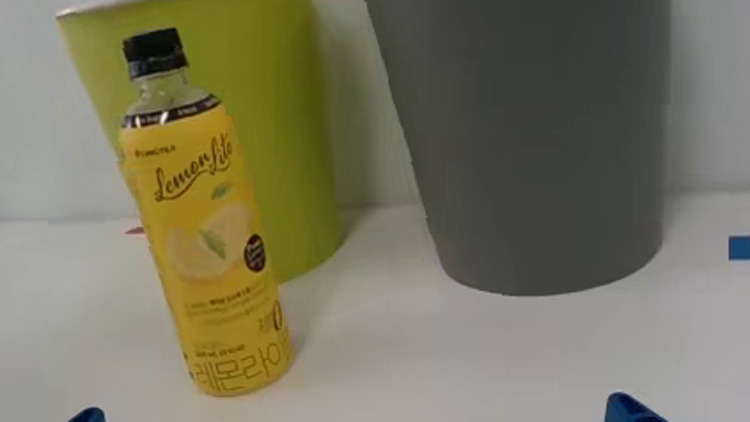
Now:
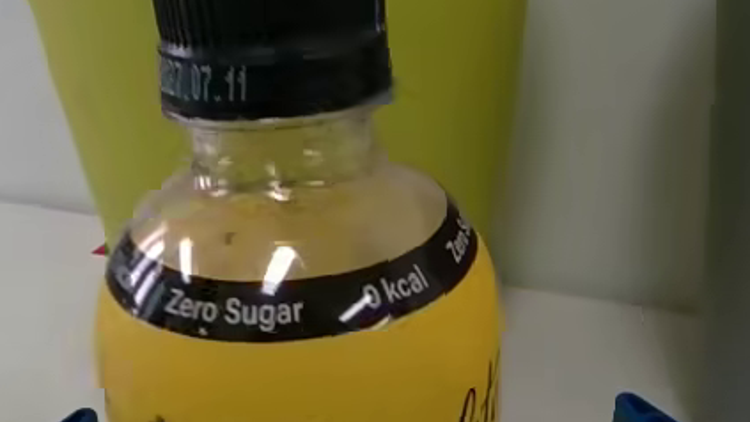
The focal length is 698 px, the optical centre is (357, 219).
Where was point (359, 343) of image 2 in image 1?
[179, 122]
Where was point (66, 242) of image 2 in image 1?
[106, 233]
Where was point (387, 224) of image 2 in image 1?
[187, 99]
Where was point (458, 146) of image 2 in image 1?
[283, 111]
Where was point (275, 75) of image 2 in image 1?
[152, 64]
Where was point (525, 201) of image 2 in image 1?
[370, 155]
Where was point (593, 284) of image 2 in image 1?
[418, 199]
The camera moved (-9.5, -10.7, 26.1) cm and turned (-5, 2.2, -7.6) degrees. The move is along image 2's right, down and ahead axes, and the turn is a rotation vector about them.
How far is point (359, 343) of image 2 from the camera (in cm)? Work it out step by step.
Same point in image 1: (179, 122)
Lens distortion: small
Without the rotation = (179, 122) rotated by (5, -2.2, 7.6) degrees = (166, 32)
Parallax in y = 32 − 343 = -311 px
Pixels from centre = 32 − 219 = -187 px
Depth = (focal length × move down − pixels from centre × move ahead) ÷ parallax = (698 × (-10.7) − (-187) × 26.1) ÷ (-311) = (-7468.6 − (-4880.7)) ÷ (-311) = -2587.9 ÷ (-311) = 8.3 cm
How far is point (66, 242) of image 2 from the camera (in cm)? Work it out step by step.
Same point in image 1: (106, 233)
Lens distortion: small
Without the rotation = (106, 233) rotated by (5, -2.2, 7.6) degrees = (79, 136)
Parallax in y = 136 − 242 = -106 px
Pixels from centre = 136 − 219 = -83 px
Depth = (focal length × move down − pixels from centre × move ahead) ÷ parallax = (698 × (-10.7) − (-83) × 26.1) ÷ (-106) = (-7468.6 − (-2166.3)) ÷ (-106) = -5302.3 ÷ (-106) = 50.0 cm
